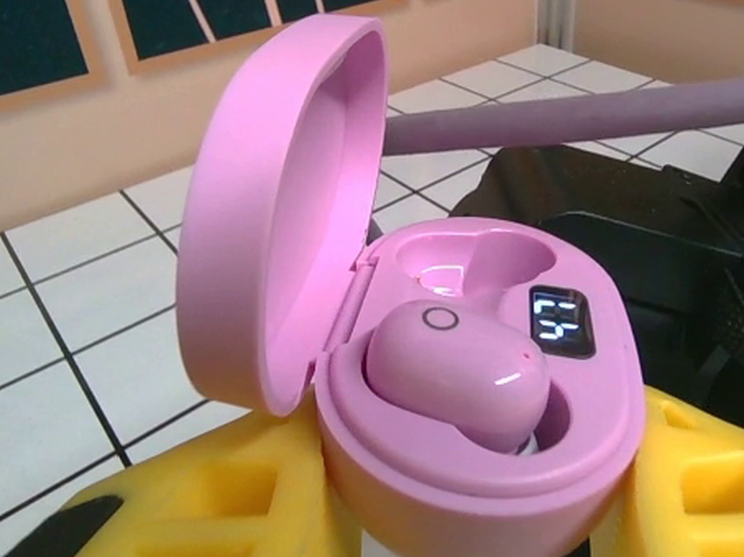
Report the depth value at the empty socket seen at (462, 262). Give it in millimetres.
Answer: Roughly 108 mm.
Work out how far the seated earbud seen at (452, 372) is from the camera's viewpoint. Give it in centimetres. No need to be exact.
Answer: Roughly 7 cm from the viewpoint.
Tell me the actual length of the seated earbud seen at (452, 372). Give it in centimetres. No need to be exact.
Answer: Maybe 2 cm.
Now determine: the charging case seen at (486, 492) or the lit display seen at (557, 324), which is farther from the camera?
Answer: I'd go with the lit display.
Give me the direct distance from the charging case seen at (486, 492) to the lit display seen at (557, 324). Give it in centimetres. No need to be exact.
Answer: Close to 3 cm.
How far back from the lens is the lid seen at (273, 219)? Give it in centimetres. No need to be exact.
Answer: It's roughly 5 cm from the lens.
